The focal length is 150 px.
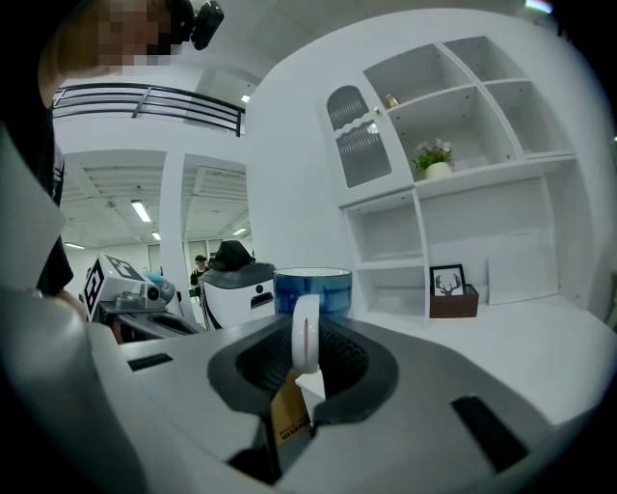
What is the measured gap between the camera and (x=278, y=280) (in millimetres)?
124

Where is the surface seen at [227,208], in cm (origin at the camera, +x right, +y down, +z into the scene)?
(-214.4, -92.1, 343.7)

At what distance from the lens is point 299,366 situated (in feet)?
0.271

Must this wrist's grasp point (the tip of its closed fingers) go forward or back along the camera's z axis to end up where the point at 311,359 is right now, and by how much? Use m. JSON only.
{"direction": "back", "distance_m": 0.023}

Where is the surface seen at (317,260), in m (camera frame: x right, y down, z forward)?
(0.058, 0.120, 1.038)

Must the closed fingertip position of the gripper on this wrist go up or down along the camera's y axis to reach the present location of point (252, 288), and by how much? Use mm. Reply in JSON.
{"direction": "down", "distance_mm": 218}

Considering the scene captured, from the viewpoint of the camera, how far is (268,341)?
73mm

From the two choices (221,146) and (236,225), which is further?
(236,225)

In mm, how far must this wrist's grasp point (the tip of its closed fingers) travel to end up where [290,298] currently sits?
16

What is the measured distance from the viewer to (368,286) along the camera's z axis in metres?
0.659

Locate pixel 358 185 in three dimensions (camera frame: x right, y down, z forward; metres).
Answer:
(0.187, -0.226, 0.523)

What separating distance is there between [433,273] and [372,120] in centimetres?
70.2

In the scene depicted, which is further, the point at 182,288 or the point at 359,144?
the point at 182,288

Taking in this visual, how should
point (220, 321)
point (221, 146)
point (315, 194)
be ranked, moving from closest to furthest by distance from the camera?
point (220, 321), point (315, 194), point (221, 146)

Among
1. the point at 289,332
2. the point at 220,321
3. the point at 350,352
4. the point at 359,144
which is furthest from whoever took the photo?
the point at 220,321

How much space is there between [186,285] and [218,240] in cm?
452.8

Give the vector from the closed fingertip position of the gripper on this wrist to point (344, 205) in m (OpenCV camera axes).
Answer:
(0.150, -0.210, 0.471)

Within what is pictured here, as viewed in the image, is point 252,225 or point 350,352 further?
point 252,225

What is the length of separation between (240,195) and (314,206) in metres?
2.579

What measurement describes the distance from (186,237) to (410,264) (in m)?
6.171

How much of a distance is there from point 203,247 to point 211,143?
4896 mm

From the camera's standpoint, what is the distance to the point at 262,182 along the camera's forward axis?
4.838 feet

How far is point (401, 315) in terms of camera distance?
1.747 ft

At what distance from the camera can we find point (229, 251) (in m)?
0.807

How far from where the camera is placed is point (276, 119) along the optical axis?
1271mm

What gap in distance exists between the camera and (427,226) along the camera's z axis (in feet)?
1.839

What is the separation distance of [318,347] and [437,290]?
2.264 feet
